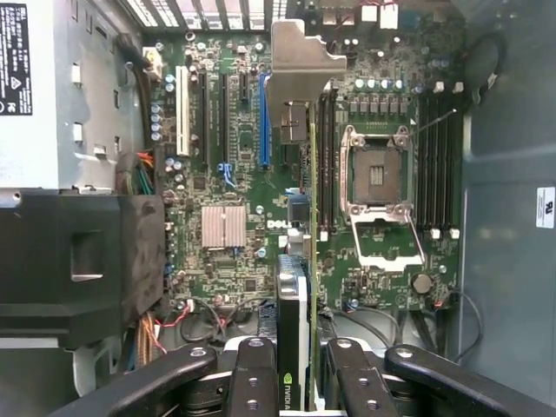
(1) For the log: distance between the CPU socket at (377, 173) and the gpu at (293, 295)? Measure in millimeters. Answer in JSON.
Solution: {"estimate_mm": 260}
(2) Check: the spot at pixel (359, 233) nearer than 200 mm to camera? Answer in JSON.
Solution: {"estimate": false}
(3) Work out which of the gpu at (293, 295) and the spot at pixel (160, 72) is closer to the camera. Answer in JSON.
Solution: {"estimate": "gpu at (293, 295)"}
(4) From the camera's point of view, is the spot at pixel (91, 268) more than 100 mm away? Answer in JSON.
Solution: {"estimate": true}
